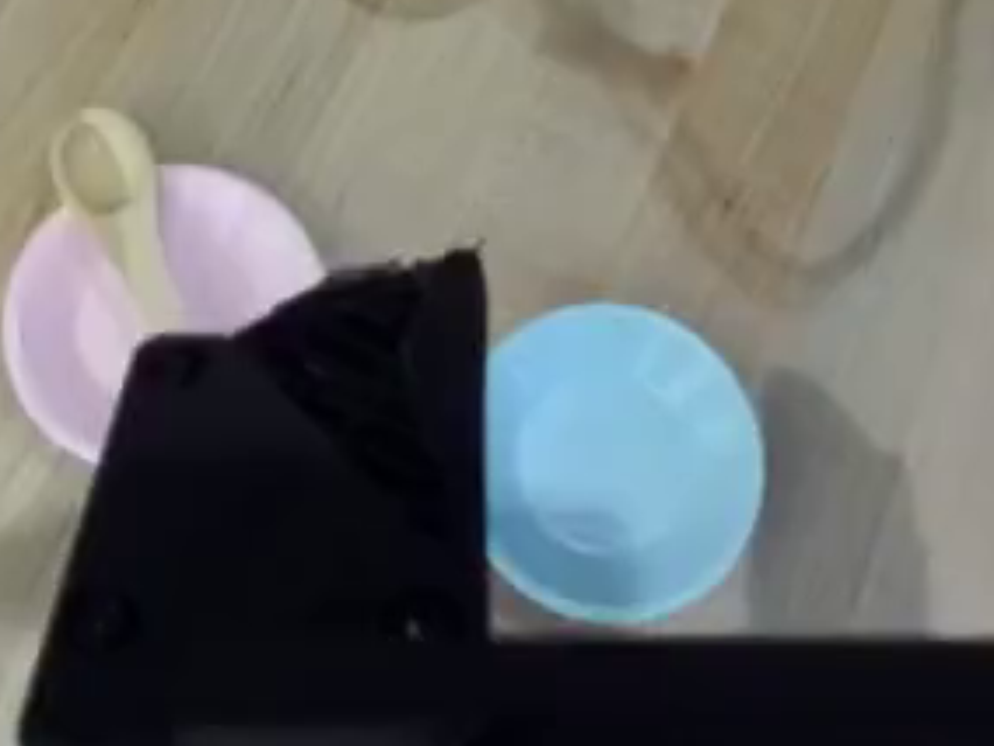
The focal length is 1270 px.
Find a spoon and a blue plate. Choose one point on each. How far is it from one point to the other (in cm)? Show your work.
Spoon: pixel (99, 148), depth ≈ 32.3 cm
Blue plate: pixel (621, 422), depth ≈ 32.9 cm
Difference in the image plane ≈ 15.0 cm
Depth difference = 32.9 − 32.3 = 0.6 cm
Straight-line distance = √(difference in the image plane² + depth difference²) = √(15.0² + 0.6²) = 15.0 cm
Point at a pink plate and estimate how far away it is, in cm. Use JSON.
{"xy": [239, 250], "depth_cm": 32.9}
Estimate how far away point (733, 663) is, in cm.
11.7
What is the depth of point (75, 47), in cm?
35.0
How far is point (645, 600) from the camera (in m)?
0.309
